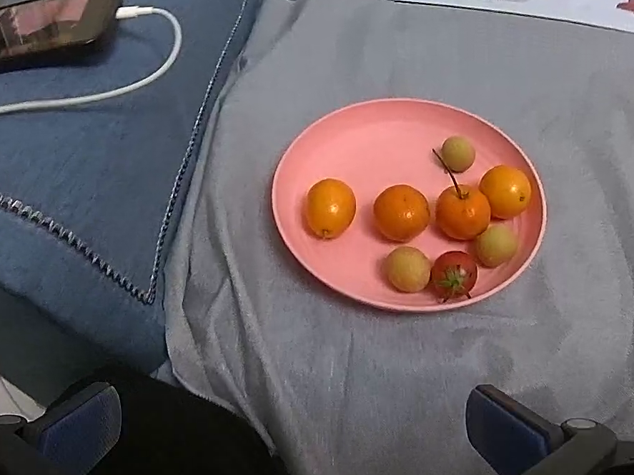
the phone at (51,29) / the pink plate at (372,145) distance - 26.0cm
the pink plate est. width - 20.0cm
